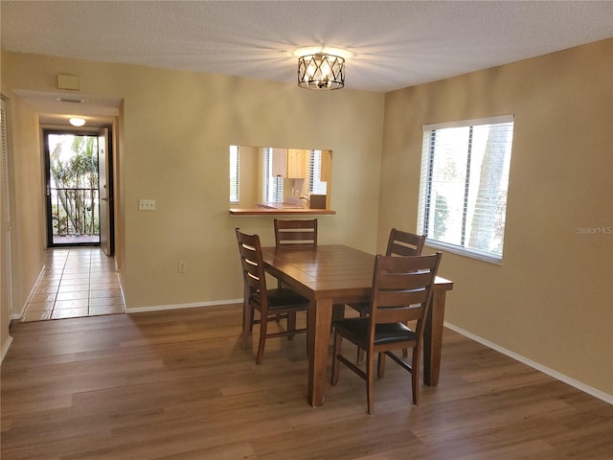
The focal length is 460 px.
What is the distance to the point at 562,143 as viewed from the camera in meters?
3.21

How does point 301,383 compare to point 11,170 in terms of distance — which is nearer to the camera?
point 301,383

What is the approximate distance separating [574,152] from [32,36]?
12.6ft

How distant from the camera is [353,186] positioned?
5.19 metres

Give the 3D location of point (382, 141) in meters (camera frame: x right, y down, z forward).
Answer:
(0.86, -1.00, 5.23)

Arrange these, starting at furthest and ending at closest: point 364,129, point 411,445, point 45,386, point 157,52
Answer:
point 364,129 → point 157,52 → point 45,386 → point 411,445

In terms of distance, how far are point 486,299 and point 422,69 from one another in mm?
2016

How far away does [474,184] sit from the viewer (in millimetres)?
4062

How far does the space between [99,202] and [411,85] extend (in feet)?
17.8

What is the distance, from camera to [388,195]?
518cm

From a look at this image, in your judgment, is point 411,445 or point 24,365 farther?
point 24,365

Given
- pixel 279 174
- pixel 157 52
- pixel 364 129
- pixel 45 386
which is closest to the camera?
pixel 45 386

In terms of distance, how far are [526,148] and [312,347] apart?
7.31 ft

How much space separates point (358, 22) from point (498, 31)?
865mm

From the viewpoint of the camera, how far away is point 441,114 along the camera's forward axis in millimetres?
4344

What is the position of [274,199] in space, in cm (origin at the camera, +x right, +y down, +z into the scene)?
(-55, -52, 796)

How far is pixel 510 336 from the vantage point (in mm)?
3639

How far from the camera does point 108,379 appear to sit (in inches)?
118

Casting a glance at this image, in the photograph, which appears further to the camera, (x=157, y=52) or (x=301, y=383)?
(x=157, y=52)

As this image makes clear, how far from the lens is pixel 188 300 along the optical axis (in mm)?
4617

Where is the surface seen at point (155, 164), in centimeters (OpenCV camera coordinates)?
(-140, -61, 429)

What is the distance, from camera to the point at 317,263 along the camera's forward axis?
3.35m

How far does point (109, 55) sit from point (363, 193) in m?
2.88
